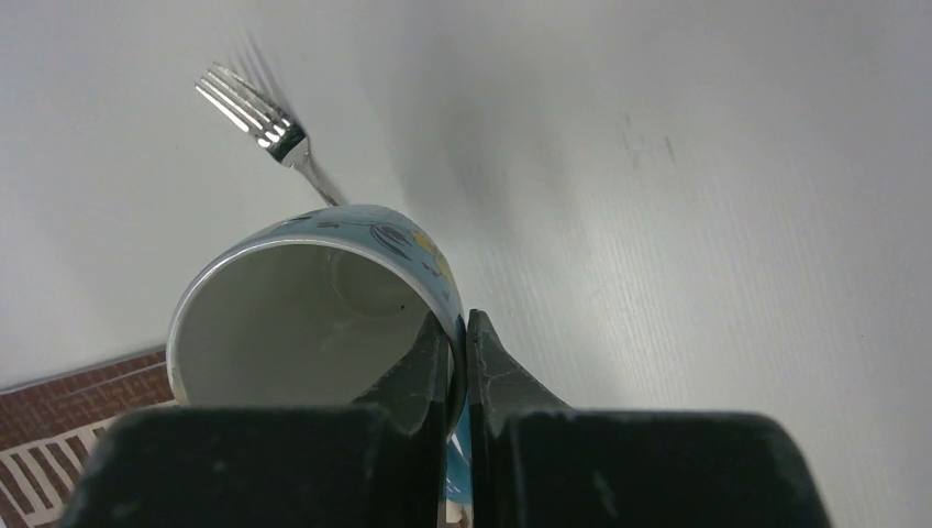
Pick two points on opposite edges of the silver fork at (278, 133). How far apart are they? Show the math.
Actual size ≈ 10.0 cm
Edges: (206, 70), (334, 183)
Apparent size = √((334 - 206)² + (183 - 70)²) = 171 px
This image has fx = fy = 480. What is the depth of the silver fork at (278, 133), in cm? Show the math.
Distance from the camera = focal length · actual size / apparent size = 480 · 10.0 / 171 = 28.1 cm
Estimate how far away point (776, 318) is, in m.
0.279
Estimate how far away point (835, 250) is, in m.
0.265
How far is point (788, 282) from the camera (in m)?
0.272
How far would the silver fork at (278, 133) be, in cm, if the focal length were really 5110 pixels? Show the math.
Distance from the camera = focal length · actual size / apparent size = 5110 · 10.0 / 171 = 298.8 cm
